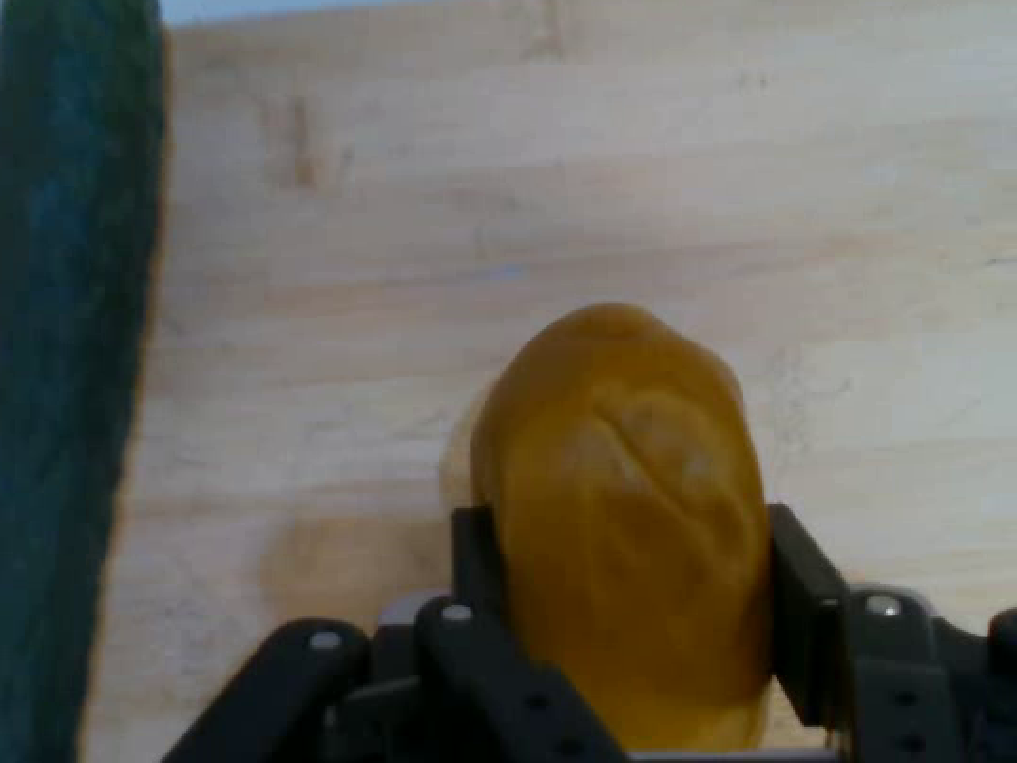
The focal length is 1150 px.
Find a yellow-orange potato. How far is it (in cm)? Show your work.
Position in the image: (622, 507)
Edge pixels: (495, 530), (769, 526)
Size in pixels = sqrt((769 - 495)**2 + (530 - 526)**2) = 274 px
Real size ~ 3.9 cm
Distance from the camera = focal length * real size / size in pixels = 1150 * 3.9 / 274 = 16.4 cm
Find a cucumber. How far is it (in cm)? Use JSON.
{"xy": [37, 392], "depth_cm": 25.0}
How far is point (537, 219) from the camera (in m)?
0.282
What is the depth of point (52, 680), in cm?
24.9
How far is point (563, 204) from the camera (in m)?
0.281
